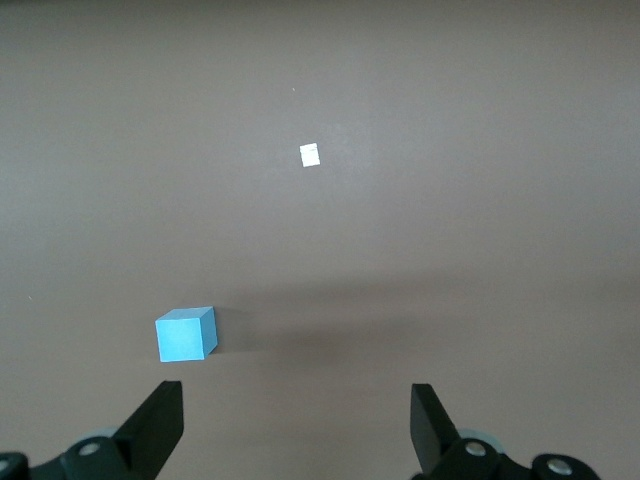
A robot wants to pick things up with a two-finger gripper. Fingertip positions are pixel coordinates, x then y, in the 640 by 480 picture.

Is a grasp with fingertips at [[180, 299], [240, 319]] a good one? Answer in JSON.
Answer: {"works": false, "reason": "slips"}

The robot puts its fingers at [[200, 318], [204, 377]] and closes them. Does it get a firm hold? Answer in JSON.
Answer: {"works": false, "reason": "finger_hits_object"}

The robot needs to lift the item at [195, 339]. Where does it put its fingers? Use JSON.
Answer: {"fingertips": [[160, 308], [219, 331]]}

